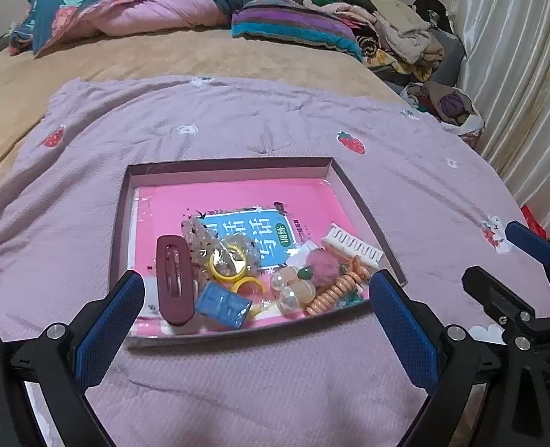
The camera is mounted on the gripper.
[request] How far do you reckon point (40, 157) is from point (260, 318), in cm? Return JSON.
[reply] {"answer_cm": 39.8}
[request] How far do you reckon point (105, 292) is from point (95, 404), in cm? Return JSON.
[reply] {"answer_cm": 12.0}
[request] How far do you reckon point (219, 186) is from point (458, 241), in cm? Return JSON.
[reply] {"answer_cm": 40.3}
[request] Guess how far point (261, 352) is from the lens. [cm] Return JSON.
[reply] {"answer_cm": 24.9}
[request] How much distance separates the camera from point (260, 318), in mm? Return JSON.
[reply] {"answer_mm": 267}
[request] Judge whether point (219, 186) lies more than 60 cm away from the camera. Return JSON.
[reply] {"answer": false}
